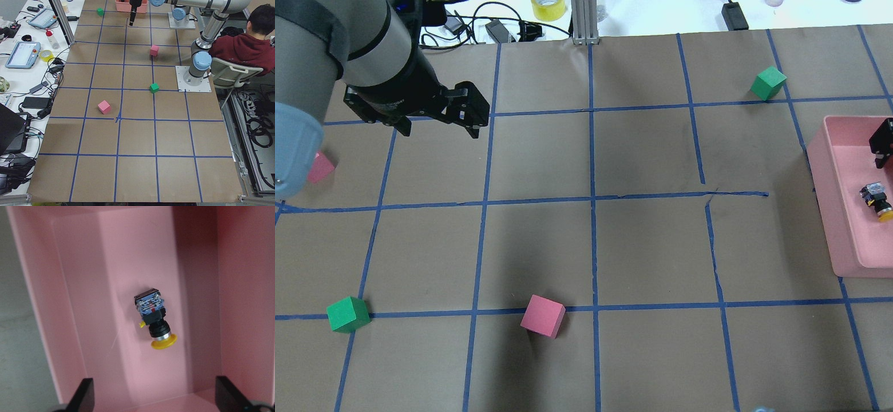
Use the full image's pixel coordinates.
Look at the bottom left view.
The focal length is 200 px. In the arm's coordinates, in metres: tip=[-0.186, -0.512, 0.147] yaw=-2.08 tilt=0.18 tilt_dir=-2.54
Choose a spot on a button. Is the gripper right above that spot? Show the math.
Button: pixel (154, 319)
Going straight down, the gripper lands at: (131, 332)
Gap right in the image ~ 0.028 m
Gap up in the image ~ 0.025 m
Image right, in the arm's axes = (cos(yaw), sin(yaw)) = (cos(-2.08), sin(-2.08)) = (-0.487, -0.873)
Image up, in the arm's axes = (-sin(yaw), cos(yaw)) = (0.873, -0.487)
Move = gap right * image right + gap up * image up = 0.028 * (-0.487, -0.873) + 0.025 * (0.873, -0.487) = (0.008, -0.037) m
Target = tip + move = (-0.186, -0.512) + (0.008, -0.037) = (-0.178, -0.549) m
Distance to move = sqrt(0.008**2 + (-0.037)**2) = 0.038 m
Lined up (within 0.02 m)? 0.038 >= 0.02, so no
